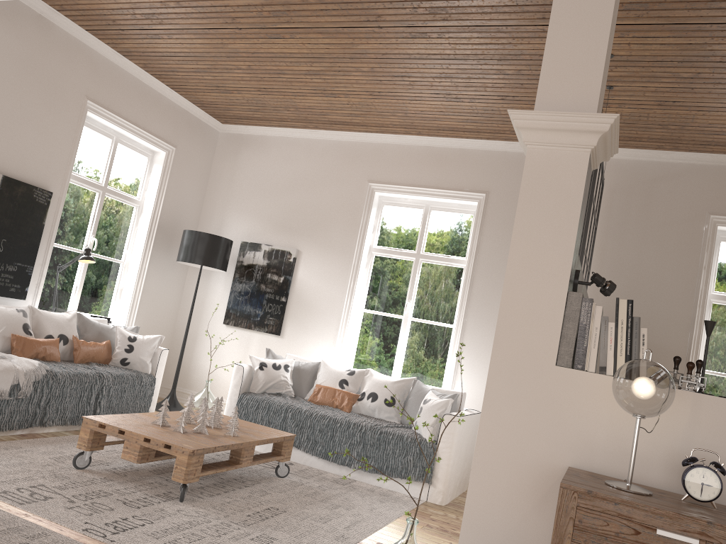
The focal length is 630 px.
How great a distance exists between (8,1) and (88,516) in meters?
3.83

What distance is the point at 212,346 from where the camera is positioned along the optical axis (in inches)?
263

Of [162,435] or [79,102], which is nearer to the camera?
[162,435]

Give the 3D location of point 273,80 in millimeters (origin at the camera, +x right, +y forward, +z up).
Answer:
(-782, 5479, 1671)

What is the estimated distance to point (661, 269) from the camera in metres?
5.24

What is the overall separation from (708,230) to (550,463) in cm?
381

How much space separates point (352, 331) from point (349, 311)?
234 millimetres

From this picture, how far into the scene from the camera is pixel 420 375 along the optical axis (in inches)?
238

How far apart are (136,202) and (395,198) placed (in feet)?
8.62

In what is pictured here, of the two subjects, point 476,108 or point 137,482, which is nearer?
point 137,482

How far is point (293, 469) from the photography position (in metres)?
4.64

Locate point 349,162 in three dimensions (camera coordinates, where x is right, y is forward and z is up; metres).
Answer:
(-0.13, 6.47, 1.13)

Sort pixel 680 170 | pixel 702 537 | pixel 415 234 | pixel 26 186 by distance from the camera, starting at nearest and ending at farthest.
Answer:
pixel 702 537 < pixel 26 186 < pixel 680 170 < pixel 415 234

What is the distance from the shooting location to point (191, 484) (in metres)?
3.71

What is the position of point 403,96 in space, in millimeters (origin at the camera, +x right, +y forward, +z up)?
(342, 5272, 1471)

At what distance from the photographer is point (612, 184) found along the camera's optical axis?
5.50m

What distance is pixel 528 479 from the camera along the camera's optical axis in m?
2.20

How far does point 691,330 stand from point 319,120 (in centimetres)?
387

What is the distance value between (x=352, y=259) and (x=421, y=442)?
224cm

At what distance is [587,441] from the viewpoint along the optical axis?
216 centimetres

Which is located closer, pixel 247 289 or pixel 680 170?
pixel 680 170

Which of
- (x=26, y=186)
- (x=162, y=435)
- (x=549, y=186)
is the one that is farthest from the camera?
(x=26, y=186)

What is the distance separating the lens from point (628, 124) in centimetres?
493
